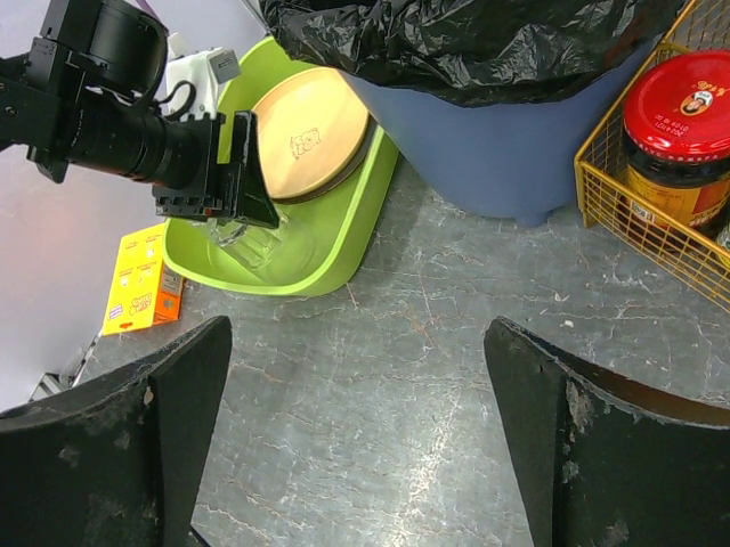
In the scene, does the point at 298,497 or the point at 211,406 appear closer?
the point at 211,406

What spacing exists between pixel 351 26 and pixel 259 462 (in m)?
0.426

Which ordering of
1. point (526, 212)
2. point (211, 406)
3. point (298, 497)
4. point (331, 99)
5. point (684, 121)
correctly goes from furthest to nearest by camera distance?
point (331, 99) → point (298, 497) → point (526, 212) → point (684, 121) → point (211, 406)

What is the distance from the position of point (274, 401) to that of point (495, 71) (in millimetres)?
404

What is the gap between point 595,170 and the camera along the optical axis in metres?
0.297

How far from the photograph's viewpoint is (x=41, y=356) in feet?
2.270

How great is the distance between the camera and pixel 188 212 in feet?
1.302

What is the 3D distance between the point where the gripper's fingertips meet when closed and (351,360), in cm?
32.4

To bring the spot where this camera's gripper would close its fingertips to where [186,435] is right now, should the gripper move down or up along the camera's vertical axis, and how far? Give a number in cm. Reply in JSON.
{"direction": "down", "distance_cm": 2.2}

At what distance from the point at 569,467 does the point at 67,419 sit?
9.4 centimetres

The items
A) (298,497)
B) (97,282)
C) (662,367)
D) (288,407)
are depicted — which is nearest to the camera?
(662,367)

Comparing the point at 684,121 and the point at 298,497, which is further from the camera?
the point at 298,497

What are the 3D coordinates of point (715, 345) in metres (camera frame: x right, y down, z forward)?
(0.264, 0.054, 0.330)

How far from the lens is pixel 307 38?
228mm

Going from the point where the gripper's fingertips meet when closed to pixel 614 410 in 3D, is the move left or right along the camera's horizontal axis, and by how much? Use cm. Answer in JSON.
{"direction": "right", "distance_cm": 4.5}

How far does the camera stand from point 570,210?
1.363 feet

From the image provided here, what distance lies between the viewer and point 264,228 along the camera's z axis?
0.477m

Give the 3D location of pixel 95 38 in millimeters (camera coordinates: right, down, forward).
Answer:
(-180, -159, 296)

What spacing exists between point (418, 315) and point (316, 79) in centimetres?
36.0

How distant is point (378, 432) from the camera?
425 millimetres

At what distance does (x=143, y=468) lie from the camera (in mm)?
90

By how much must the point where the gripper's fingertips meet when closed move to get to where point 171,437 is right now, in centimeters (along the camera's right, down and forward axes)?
(-4.2, 2.0, -4.6)

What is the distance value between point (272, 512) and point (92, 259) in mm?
507

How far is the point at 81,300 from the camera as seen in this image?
2.343ft

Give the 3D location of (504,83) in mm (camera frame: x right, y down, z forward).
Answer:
(65, -87, 202)

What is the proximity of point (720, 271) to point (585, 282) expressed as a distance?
0.307ft

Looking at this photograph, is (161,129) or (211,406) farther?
(161,129)
